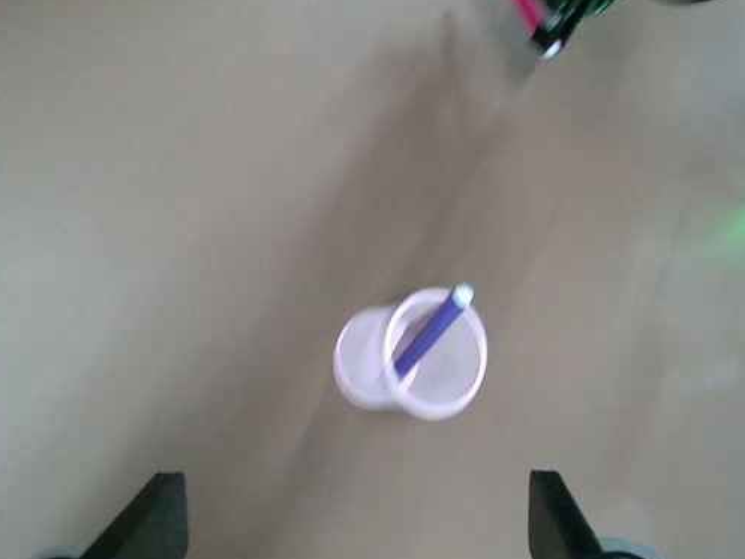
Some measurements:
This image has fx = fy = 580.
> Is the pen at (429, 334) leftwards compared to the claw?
no
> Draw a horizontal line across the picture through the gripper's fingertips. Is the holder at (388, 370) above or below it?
above
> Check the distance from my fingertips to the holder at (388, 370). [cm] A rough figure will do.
25
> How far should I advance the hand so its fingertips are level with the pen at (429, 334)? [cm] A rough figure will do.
28
